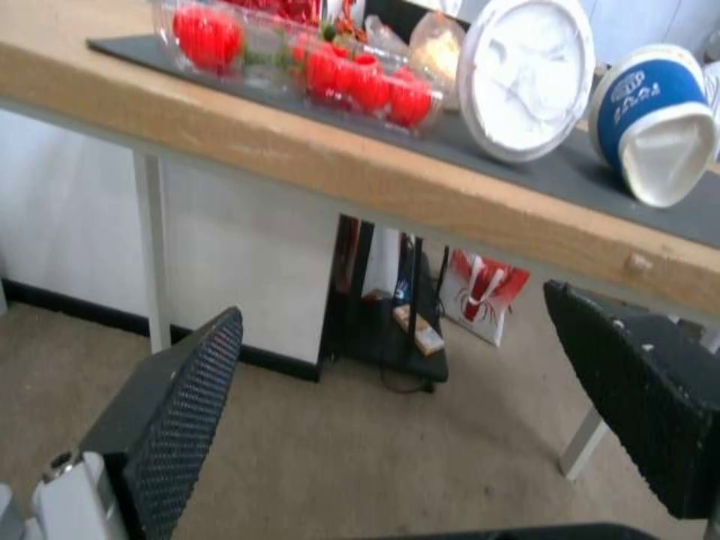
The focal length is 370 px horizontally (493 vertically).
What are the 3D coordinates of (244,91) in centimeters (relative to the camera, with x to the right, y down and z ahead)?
(-7.1, -8.4, 21.7)

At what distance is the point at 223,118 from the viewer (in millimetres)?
189

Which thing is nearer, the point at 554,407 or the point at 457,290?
the point at 554,407

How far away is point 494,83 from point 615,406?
18.8 centimetres

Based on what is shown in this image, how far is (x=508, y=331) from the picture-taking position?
1562mm

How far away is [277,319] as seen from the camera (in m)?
1.021

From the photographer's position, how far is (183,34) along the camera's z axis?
0.205 meters

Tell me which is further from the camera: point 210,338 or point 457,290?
point 457,290

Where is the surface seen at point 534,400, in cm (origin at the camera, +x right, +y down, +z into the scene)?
(60.9, 32.2, 128.6)

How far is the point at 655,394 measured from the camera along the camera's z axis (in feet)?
0.238

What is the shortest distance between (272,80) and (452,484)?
3.098 feet

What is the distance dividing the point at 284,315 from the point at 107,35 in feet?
2.584

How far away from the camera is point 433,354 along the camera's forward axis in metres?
1.194

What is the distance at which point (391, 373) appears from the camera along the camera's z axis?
1.196 metres

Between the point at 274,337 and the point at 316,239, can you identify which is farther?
the point at 274,337

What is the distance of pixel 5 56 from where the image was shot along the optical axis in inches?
7.21

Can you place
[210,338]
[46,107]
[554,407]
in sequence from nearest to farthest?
[210,338], [46,107], [554,407]

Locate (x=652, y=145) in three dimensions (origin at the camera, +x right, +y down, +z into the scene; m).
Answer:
(0.211, -0.073, 0.263)

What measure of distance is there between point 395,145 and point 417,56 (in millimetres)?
170

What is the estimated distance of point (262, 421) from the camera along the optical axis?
3.128 ft

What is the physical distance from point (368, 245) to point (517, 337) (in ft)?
2.767

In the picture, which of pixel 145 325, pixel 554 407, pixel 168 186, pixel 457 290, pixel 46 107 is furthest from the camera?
pixel 457 290

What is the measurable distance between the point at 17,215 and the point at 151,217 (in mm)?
432
